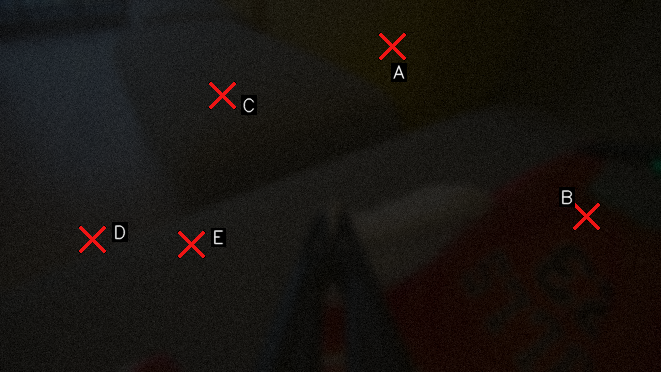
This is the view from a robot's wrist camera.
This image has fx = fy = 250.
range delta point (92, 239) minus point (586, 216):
0.399 m
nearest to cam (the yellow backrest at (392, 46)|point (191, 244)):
point (191, 244)
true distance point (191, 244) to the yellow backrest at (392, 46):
0.691 m
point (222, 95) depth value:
0.540 m
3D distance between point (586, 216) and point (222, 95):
0.644 m
